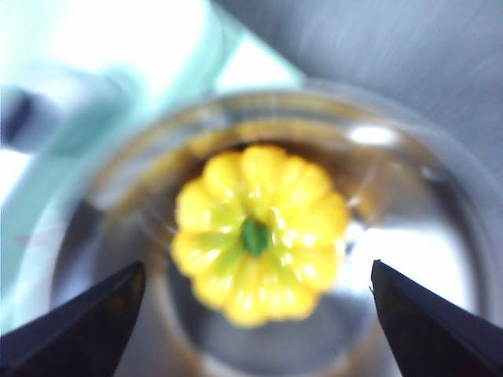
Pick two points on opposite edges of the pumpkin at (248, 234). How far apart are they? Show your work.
Physical span ≈ 7.0 cm
Opposite edges: (177, 226), (344, 246)
Span in pixels = √((344 - 177)² + (246 - 226)²) = 168 px
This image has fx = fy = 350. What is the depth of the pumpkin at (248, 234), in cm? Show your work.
Depth = focal length · physical span / span in pixels = 350 · 7.0 / 168 = 14.6 cm
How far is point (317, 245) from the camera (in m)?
0.142
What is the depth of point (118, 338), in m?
0.103
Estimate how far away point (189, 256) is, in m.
0.147
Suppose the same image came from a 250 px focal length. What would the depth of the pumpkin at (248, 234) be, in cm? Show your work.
Depth = focal length · physical span / span in pixels = 250 · 7.0 / 168 = 10.4 cm
